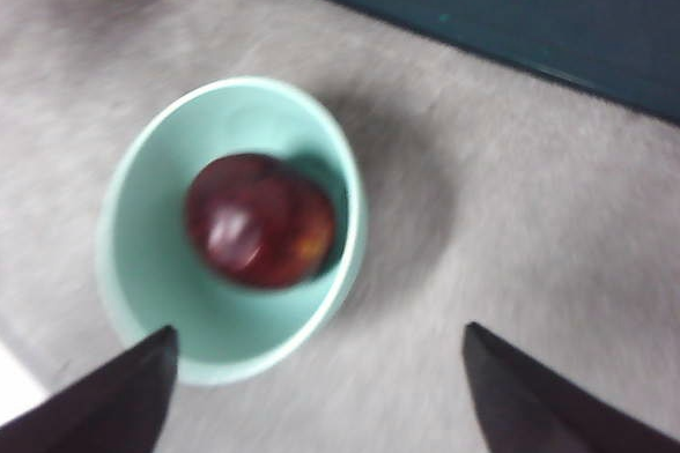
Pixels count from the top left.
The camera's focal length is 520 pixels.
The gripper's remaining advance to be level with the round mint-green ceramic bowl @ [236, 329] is 0.090 m.
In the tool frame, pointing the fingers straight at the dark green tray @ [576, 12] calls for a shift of 0.105 m right and 0.072 m up.
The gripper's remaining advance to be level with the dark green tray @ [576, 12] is 0.127 m.
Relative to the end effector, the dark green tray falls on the right.
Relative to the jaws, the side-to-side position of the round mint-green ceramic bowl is 0.037 m left.
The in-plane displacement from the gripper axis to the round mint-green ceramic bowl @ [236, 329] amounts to 0.037 m left and 0.057 m down.
